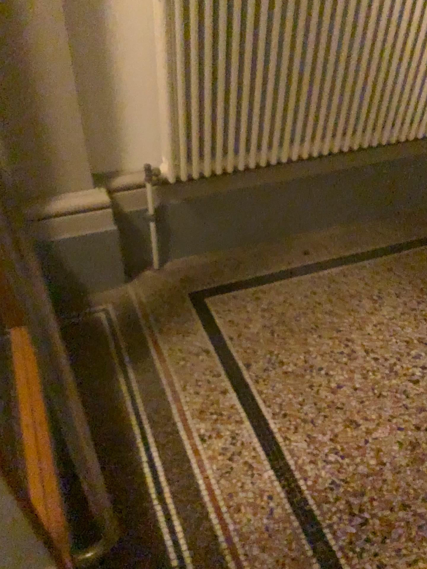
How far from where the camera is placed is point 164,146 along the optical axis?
1776 mm

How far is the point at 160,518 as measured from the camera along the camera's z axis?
127 centimetres

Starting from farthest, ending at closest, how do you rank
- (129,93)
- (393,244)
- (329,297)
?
(393,244) → (329,297) → (129,93)

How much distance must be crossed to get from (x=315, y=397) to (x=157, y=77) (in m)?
1.20

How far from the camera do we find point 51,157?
157 centimetres

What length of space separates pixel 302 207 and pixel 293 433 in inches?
42.5

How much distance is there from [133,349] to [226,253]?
651 millimetres

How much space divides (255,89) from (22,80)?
75 cm

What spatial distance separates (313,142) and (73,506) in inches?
59.3

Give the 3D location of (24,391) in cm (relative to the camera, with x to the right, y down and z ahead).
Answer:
(-41, 24, 103)

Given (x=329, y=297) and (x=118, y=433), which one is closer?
(x=118, y=433)

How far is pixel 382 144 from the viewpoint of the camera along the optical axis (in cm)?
204

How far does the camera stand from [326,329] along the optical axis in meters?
1.80

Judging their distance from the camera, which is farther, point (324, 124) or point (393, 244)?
point (393, 244)

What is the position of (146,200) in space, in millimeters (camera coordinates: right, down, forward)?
(-254, -303, 1848)

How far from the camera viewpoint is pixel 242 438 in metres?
1.45

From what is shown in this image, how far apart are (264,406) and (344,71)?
47.9 inches

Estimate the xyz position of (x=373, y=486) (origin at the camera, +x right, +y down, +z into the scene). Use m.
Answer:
(0.45, 0.59, 1.35)

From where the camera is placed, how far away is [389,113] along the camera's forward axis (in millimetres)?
1927

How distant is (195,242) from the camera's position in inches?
81.2

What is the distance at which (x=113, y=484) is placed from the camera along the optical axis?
1328 millimetres

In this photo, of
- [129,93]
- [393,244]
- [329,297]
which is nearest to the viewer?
[129,93]

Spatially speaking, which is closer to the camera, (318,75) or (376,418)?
(376,418)
